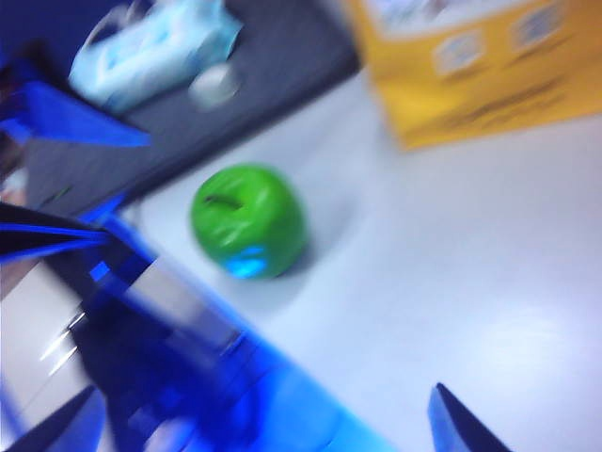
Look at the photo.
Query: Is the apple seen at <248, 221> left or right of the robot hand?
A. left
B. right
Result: A. left
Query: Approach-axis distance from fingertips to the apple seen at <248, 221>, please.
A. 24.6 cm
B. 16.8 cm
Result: B. 16.8 cm
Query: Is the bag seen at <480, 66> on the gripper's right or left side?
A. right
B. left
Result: A. right
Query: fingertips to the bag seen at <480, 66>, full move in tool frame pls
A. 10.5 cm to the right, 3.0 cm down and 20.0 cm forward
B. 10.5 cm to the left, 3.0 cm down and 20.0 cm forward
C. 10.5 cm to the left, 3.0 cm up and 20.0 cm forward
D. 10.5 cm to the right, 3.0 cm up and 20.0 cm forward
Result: D. 10.5 cm to the right, 3.0 cm up and 20.0 cm forward
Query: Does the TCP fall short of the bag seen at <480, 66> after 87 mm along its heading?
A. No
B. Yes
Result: B. Yes
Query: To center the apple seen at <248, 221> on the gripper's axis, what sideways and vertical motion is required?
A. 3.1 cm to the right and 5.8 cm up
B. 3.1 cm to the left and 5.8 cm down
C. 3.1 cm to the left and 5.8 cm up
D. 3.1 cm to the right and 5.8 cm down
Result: B. 3.1 cm to the left and 5.8 cm down
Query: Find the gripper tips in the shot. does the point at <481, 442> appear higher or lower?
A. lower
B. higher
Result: A. lower
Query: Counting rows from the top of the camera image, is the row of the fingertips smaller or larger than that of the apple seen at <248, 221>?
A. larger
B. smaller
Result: A. larger
